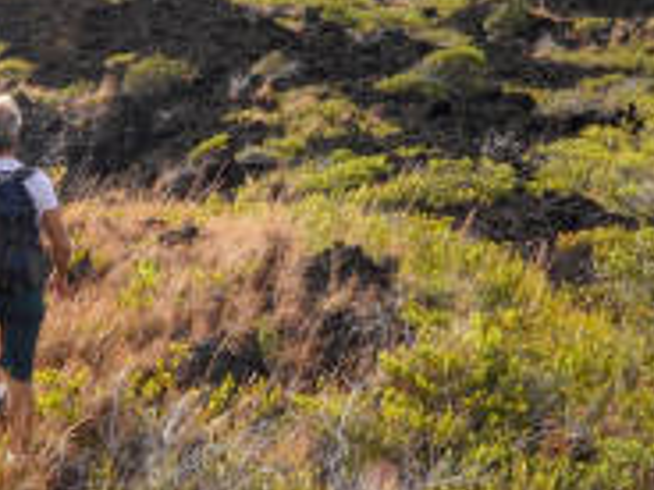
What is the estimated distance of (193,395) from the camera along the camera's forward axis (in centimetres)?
441

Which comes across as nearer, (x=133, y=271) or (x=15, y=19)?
(x=133, y=271)

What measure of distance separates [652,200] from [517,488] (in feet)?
19.2

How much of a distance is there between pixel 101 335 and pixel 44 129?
9233 millimetres

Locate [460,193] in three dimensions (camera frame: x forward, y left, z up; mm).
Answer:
(9201, -1178, 461)

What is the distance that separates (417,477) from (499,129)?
29.6 feet

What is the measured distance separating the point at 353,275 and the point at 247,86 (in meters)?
9.18

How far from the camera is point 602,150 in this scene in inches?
428

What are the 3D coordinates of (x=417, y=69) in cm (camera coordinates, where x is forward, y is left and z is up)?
(1559, -134, 269)

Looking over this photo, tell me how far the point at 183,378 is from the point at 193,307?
1.01 meters

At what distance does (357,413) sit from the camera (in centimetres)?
450

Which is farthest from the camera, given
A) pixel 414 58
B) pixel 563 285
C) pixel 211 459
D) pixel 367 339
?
pixel 414 58

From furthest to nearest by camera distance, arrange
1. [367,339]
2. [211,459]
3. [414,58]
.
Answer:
[414,58]
[367,339]
[211,459]

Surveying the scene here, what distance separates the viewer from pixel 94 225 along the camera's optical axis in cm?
863

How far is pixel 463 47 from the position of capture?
16.2 meters

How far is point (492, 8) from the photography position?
22134 mm

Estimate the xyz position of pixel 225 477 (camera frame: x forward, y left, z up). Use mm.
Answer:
(3806, 398, -897)

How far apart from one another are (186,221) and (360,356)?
3567 mm

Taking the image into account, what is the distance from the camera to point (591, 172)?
396 inches

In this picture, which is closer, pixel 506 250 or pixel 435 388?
pixel 435 388

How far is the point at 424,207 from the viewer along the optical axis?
9187 millimetres

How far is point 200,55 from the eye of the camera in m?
17.2

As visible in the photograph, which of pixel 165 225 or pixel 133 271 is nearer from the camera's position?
pixel 133 271
